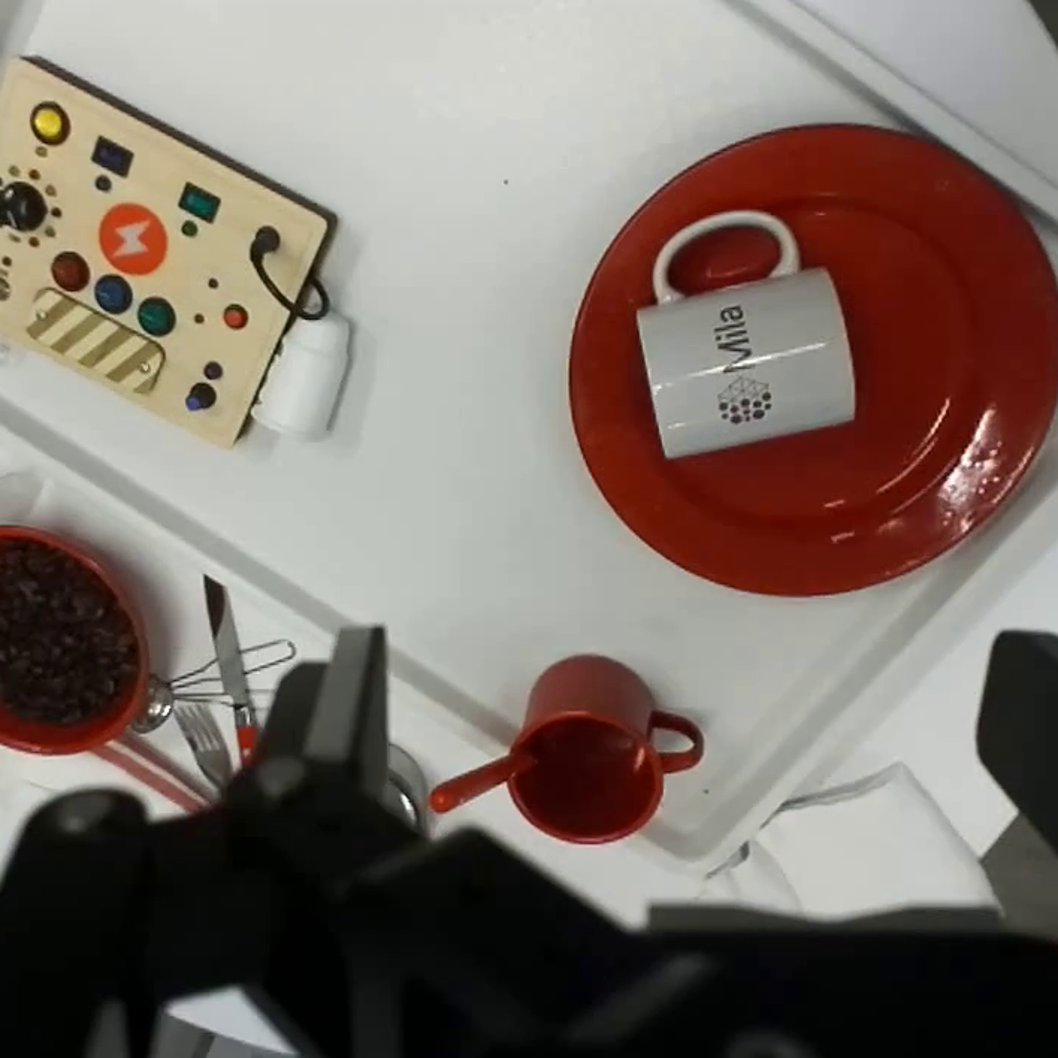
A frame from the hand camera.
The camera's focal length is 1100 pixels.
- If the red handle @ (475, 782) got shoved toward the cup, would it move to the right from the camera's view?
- yes
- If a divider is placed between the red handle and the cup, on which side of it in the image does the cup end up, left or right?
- right
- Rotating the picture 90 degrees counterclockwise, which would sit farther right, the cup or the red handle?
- the red handle
